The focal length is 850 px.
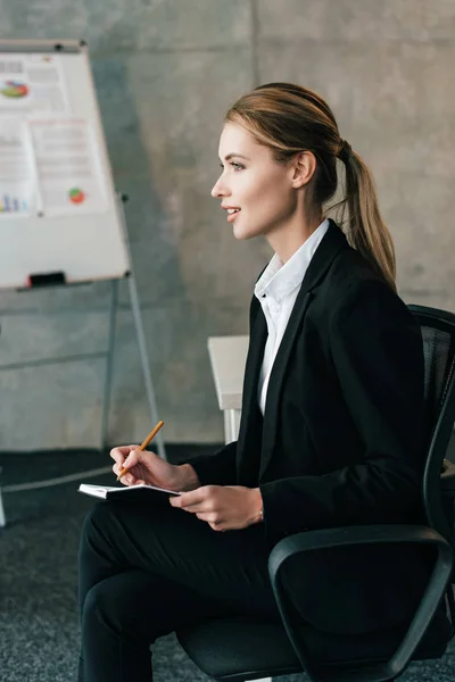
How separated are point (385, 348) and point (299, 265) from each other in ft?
0.93

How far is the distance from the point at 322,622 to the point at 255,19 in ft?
10.0

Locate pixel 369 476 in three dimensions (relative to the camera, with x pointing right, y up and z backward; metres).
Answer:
(0.20, -0.20, -1.22)

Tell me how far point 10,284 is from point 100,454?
103 cm

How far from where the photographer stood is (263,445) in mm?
1379

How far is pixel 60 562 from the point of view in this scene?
279cm

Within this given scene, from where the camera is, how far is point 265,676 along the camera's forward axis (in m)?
1.21

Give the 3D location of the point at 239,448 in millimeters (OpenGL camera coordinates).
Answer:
(21, -190, -1501)

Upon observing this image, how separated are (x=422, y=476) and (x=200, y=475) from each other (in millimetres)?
429

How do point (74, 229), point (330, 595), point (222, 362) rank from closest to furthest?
point (330, 595)
point (222, 362)
point (74, 229)

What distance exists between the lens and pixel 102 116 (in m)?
3.75

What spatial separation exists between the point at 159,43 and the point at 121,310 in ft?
3.88

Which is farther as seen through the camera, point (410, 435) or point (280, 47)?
point (280, 47)

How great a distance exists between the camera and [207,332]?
3920 millimetres

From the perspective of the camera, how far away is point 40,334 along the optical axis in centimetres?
385

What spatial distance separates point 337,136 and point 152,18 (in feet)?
8.18

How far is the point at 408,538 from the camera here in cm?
113

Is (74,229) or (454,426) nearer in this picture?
(454,426)

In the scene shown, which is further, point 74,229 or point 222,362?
point 74,229

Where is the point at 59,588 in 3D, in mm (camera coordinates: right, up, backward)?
(-515, -759, -2602)

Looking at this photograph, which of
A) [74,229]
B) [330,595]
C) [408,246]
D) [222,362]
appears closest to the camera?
[330,595]

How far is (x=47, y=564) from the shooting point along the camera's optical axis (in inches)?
109

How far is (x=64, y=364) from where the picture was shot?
388 centimetres
